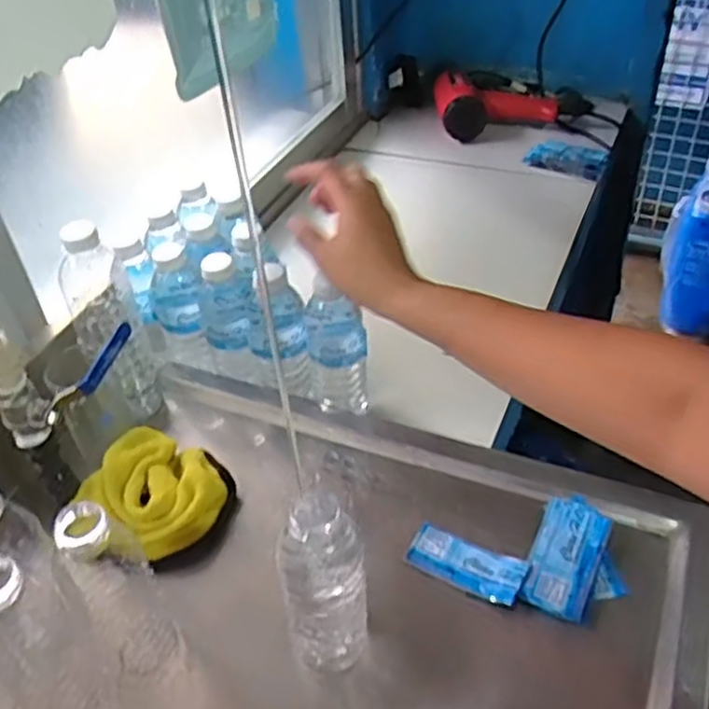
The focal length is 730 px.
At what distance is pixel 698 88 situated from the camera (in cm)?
206.6

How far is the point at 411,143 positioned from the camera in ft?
3.995

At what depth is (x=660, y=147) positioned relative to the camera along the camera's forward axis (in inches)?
86.41

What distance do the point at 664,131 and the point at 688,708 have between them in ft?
6.600

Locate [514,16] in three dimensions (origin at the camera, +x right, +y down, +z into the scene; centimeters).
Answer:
(27.3, -57.7, 125.4)

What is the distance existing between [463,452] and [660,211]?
1880 mm

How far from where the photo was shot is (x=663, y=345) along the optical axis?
1.468ft

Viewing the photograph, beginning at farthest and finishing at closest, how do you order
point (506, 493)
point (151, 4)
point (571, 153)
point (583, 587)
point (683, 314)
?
point (683, 314), point (571, 153), point (151, 4), point (506, 493), point (583, 587)

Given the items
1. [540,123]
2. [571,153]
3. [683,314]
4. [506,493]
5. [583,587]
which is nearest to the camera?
[583,587]

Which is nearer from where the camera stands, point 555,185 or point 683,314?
point 555,185

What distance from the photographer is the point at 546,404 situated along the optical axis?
0.505 m

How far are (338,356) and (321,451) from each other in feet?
0.303

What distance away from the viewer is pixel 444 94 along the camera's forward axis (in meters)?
1.196

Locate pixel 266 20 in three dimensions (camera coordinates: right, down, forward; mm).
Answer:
(-118, -448, 986)

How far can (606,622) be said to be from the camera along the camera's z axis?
56.7cm

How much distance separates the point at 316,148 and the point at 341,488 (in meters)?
0.715

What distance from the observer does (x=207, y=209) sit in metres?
0.826

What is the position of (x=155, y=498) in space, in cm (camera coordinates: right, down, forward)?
(-17.1, 12.4, 63.1)

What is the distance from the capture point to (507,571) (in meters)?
0.589

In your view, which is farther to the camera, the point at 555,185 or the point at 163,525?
the point at 555,185

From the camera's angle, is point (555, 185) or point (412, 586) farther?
point (555, 185)

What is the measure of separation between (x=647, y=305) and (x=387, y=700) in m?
2.081

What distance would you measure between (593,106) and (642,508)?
2.690ft
